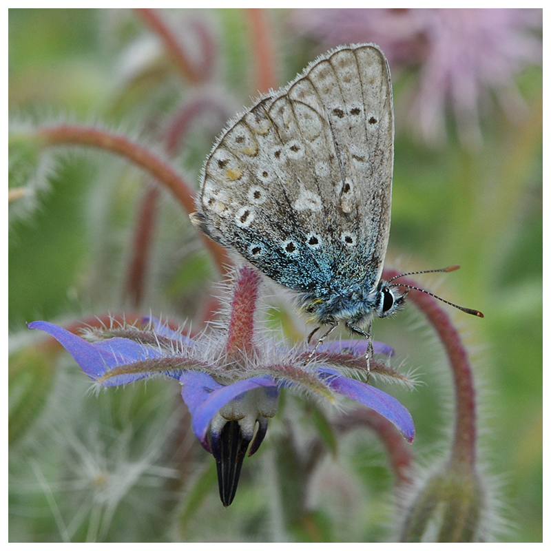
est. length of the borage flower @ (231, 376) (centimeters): 2.4
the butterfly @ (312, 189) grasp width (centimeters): 1.2
